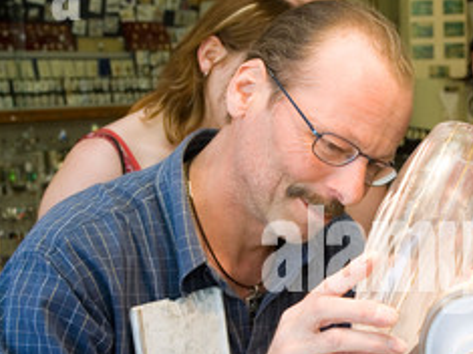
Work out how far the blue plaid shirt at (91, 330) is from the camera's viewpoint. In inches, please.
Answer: 47.5 in, roughly.
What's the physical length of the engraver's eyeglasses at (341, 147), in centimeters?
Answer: I'd put the engraver's eyeglasses at (341, 147) at 16.7 cm.
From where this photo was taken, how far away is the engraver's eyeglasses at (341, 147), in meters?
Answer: Its depth is about 1.288 m.
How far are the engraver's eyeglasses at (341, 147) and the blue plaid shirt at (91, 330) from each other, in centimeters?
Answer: Estimated: 30.9 cm.
